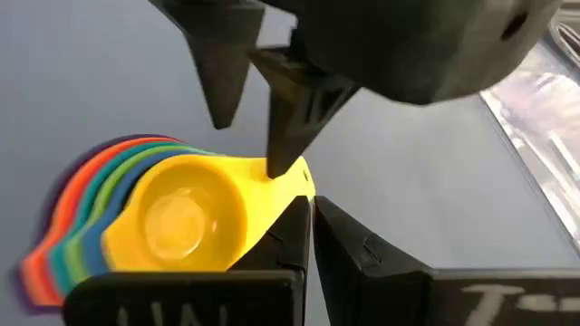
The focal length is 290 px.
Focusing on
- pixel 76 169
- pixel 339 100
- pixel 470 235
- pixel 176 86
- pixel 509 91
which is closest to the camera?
pixel 339 100

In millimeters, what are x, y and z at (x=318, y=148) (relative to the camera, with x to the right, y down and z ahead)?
(23, -11, 225)

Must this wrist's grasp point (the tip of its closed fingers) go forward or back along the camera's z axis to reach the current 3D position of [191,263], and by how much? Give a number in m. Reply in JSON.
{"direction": "forward", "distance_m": 0.033}

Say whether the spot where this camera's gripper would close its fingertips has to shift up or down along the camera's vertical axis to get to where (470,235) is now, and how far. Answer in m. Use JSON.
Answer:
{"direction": "down", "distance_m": 0.033}

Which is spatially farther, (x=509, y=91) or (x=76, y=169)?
(x=509, y=91)

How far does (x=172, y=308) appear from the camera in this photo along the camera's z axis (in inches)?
1.43

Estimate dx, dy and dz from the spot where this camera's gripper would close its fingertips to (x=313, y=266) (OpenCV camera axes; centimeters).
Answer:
(0.4, 4.4, 7.0)

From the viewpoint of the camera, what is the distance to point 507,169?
0.25m

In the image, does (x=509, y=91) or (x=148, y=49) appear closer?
(x=148, y=49)

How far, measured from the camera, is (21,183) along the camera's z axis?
0.18m

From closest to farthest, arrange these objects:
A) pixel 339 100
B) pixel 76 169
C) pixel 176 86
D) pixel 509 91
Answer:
pixel 339 100 < pixel 76 169 < pixel 176 86 < pixel 509 91

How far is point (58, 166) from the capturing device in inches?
7.35

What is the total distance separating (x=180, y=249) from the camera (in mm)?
144

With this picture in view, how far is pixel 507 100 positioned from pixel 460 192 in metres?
0.14

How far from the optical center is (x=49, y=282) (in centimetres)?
15.3

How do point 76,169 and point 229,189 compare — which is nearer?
point 229,189

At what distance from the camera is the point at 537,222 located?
8.82 inches

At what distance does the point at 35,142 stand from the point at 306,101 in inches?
7.41

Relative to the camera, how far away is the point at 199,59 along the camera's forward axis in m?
0.15

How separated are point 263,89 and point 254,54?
0.496 feet

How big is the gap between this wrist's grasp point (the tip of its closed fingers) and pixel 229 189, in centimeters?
5.5

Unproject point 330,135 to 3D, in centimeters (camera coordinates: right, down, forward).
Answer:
(3.3, -2.2, 23.4)

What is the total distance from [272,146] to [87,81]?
0.586ft

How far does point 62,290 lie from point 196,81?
0.16m

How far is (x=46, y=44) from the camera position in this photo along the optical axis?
9.31 inches

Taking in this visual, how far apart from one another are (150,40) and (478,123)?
30.0 centimetres

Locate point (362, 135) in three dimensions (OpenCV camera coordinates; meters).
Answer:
(0.060, -0.023, 0.239)
